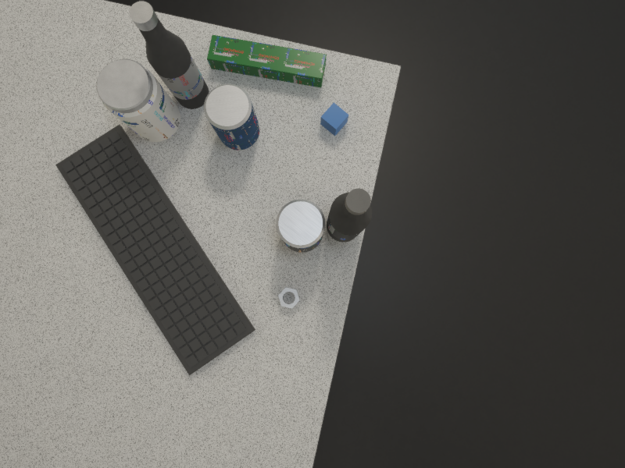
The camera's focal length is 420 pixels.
Prompt: The nut at 283,302 and the bottle at 349,215: which one is nearer to the camera?
Response: the bottle

Prompt: From this vantage point, how far off is the surface at 113,31? No need to be exact.
Response: about 0.77 m

Prompt: Depth estimate for the surface at 249,14, please. No need to be exact.
Response: about 1.66 m

Prompt: Where along the depth axis is the cube at 334,118, counting from the camera? No need to be exact.
Response: about 0.72 m

Prompt: Is it the keyboard at 155,249 or the surface at 159,3 that's closer to the camera?
Response: the keyboard at 155,249

Prompt: How do the surface at 140,446 and the surface at 516,307 compare, which is closer to the camera?
Response: the surface at 140,446

Prompt: I want to know how far the surface at 306,13 is from the camera. No need to be exact.
Response: about 1.66 m

